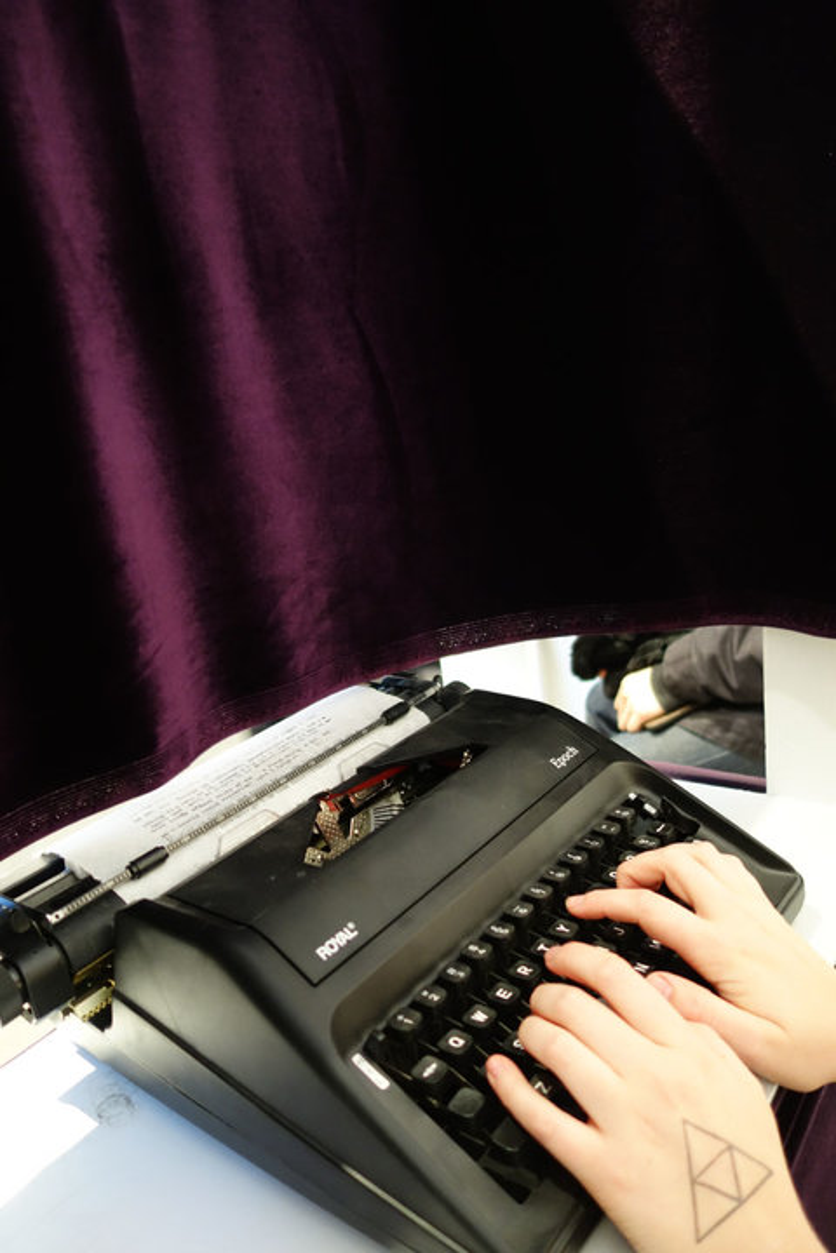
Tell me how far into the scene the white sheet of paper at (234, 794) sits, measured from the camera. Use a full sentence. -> The distance between the lens and the white sheet of paper at (234, 794) is 0.633m.
